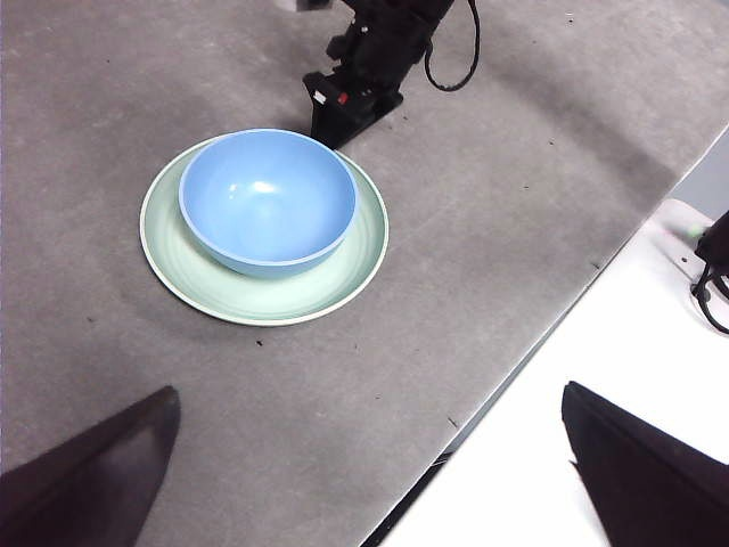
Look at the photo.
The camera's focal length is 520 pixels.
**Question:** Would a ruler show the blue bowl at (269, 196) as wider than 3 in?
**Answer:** yes

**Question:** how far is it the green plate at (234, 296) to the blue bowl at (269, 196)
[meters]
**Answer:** roughly 0.103 m

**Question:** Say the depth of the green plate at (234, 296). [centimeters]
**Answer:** roughly 40.6 cm

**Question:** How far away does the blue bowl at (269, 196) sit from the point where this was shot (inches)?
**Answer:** roughly 18.0 in

